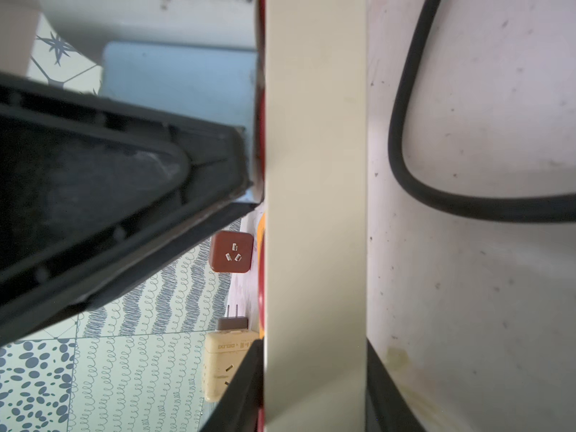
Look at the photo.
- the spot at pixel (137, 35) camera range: 74 millimeters
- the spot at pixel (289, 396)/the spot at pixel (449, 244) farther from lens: the spot at pixel (449, 244)
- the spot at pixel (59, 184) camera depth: 64 millimeters
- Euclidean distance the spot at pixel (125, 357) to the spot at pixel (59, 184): 630 millimeters
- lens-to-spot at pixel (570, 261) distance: 64 millimeters
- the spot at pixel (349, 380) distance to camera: 70 millimeters
